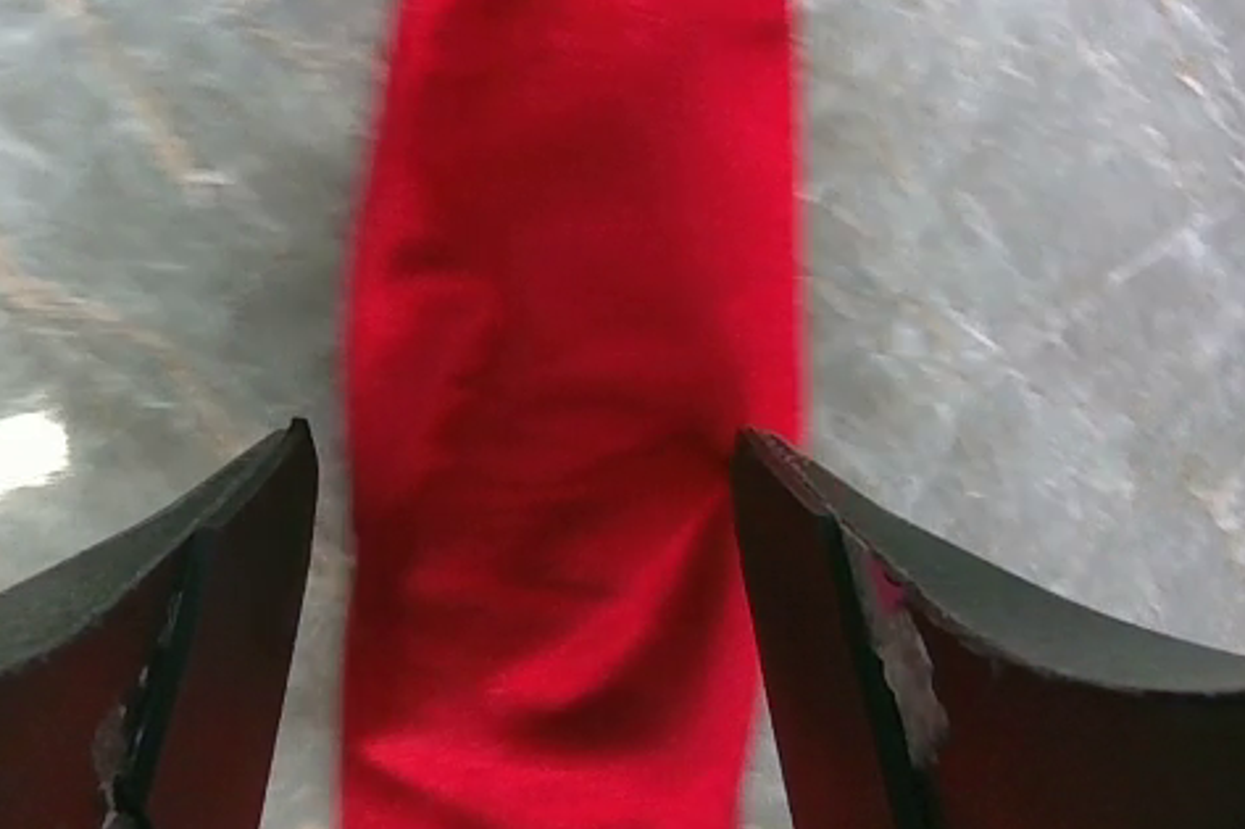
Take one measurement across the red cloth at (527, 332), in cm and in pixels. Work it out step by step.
Real size ≈ 7.7 cm
Opposite edges: (351, 330), (799, 336)
Size in the image = √((799 - 351)² + (336 - 330)²) = 448 px
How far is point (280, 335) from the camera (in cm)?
15.8
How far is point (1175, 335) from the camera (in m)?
0.214
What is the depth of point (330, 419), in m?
0.163
